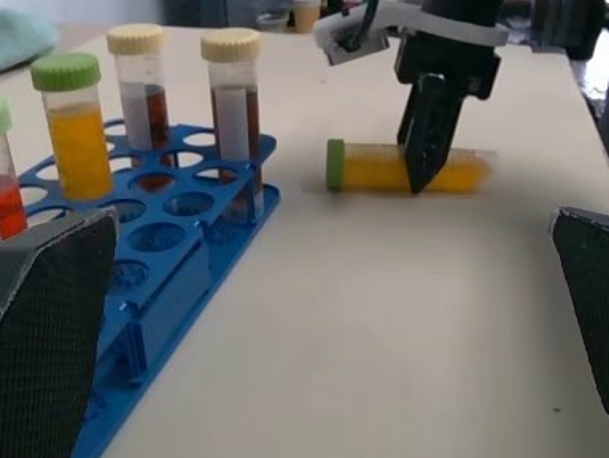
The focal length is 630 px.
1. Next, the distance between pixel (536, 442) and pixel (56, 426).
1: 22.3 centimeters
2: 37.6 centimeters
1
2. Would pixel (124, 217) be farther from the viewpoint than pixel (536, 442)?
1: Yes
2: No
1
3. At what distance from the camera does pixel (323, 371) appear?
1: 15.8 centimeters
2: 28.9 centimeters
2
